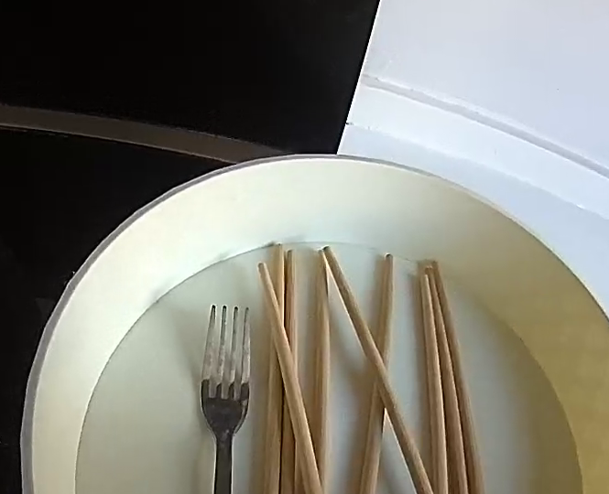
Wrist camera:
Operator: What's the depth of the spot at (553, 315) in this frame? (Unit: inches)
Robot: 11.4
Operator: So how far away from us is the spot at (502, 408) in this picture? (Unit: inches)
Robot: 11.1
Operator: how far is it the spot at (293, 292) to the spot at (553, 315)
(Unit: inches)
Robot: 5.7
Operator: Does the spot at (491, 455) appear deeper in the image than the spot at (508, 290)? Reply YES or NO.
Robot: NO.
